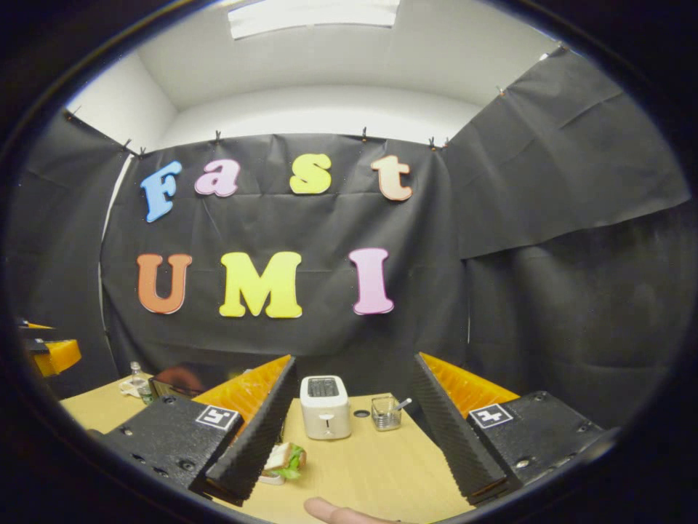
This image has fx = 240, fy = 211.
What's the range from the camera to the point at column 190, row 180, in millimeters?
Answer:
~892 mm
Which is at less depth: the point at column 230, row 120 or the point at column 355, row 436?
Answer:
the point at column 355, row 436
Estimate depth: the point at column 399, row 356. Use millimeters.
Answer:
~902 mm
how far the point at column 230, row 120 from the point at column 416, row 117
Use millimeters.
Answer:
~1176 mm
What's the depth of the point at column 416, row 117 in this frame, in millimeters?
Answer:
~1223 mm
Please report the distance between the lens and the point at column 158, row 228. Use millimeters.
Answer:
~805 mm
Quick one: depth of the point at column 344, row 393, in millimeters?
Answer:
~535 mm
